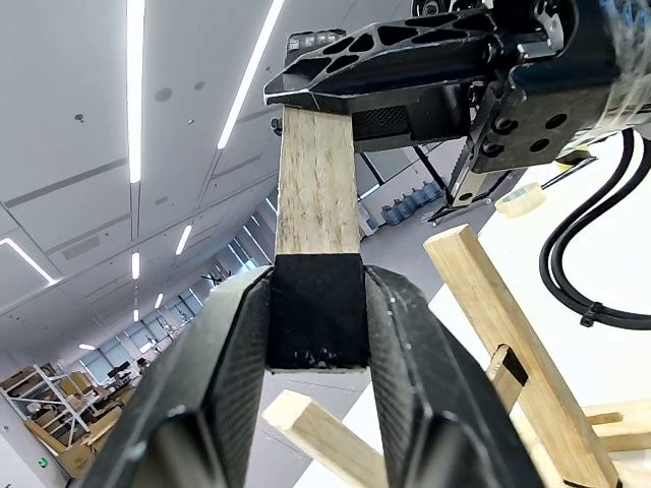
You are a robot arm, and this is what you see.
- Say the depth of the surface at (293, 202).
A. 2.2in
B. 1.1in
C. 8.8in
D. 4.4in
- D
- Estimate how far from the lens the surface at (223, 321) is.
A. 1.3in
B. 5.4in
C. 2.6in
- C
- please estimate depth for the surface at (485, 173)
A. 2.5in
B. 3.7in
C. 5.3in
D. 7.6in
- C
- how far away is the surface at (378, 50) from the camera in this shot
A. 8.6in
B. 4.5in
- B
- Which lies at a shorter distance from the camera: the surface at (545, 183) or the surface at (347, 353)?
A. the surface at (545, 183)
B. the surface at (347, 353)
- B
- How far does the surface at (506, 331) lie from the point of view of this shot?
A. 7.6in
B. 1.8in
C. 3.8in
- A
- Kindly provide the distance between the surface at (223, 321) and the surface at (378, 50).
A. 9.1in
B. 6.3in
C. 4.3in
- C
